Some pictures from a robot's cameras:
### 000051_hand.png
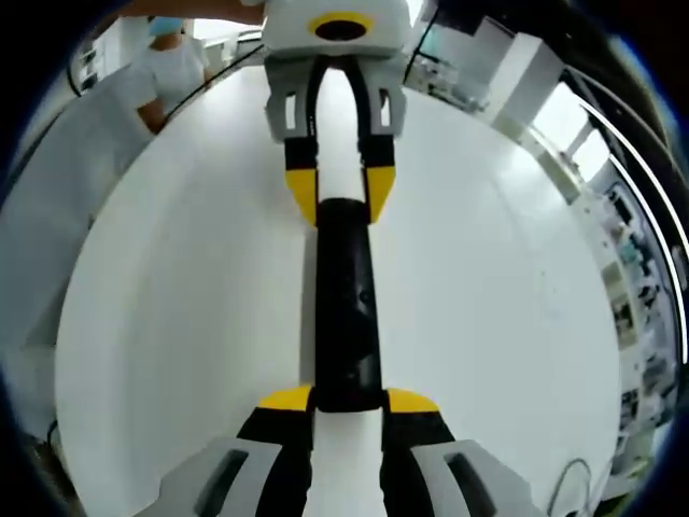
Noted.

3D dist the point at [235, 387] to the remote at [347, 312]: 8.5 cm
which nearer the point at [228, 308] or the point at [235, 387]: the point at [235, 387]
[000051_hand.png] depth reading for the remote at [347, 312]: 12.2 cm
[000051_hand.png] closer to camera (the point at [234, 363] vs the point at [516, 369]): the point at [234, 363]
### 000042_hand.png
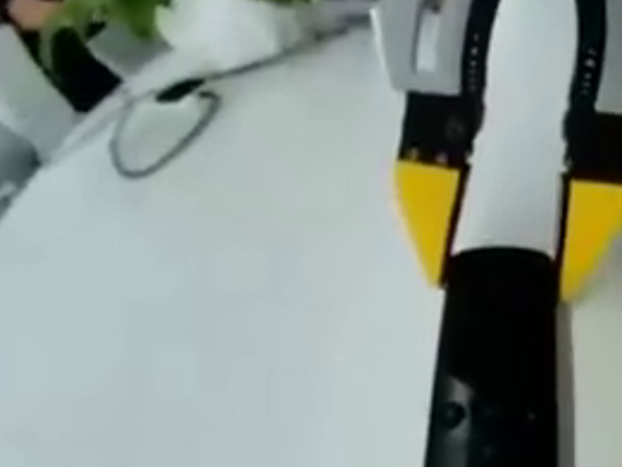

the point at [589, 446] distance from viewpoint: 11.9 cm
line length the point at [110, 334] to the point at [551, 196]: 25.6 cm
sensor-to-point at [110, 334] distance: 29.5 cm
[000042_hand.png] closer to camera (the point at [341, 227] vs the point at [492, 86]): the point at [341, 227]
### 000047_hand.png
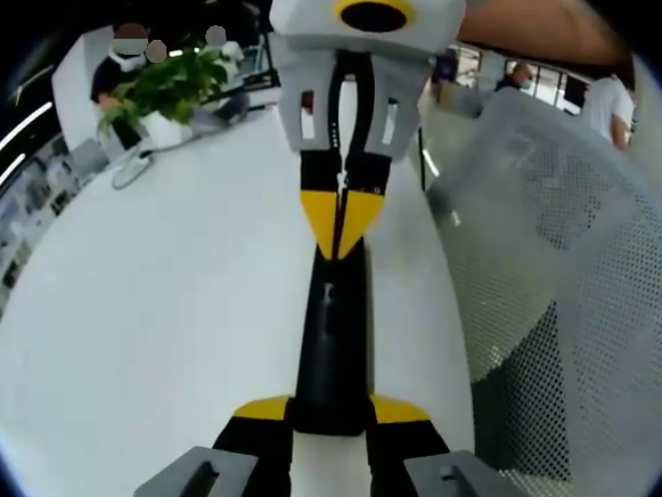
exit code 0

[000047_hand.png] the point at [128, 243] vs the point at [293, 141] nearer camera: the point at [293, 141]
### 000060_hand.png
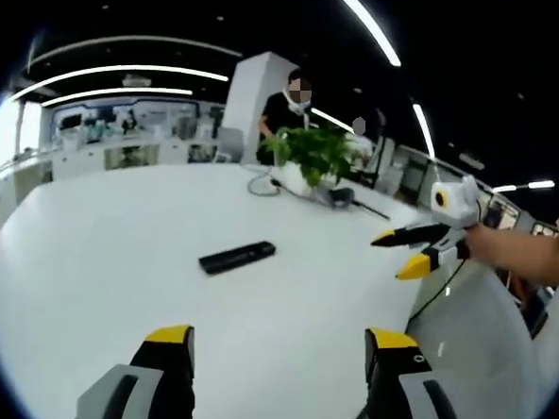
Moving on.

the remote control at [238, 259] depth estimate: 33.3 cm
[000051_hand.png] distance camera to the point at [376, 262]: 18.2 cm
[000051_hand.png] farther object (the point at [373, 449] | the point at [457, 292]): the point at [457, 292]
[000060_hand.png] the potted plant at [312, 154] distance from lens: 70.6 cm
